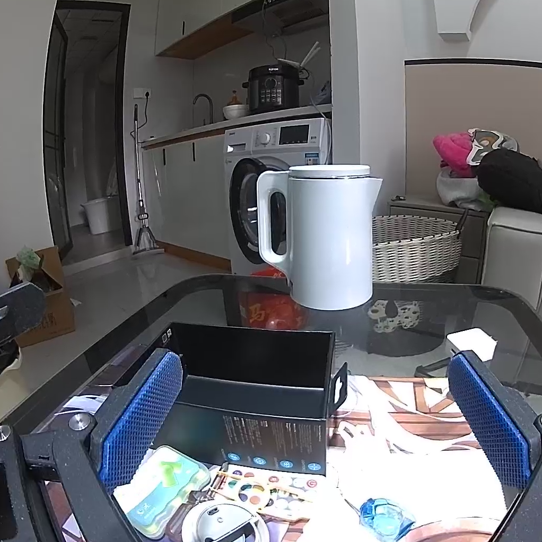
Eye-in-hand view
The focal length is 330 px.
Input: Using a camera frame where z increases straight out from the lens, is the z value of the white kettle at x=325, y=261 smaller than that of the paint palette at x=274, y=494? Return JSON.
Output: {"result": "no"}
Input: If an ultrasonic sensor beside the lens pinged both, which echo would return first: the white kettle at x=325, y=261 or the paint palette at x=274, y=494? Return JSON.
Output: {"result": "the paint palette"}
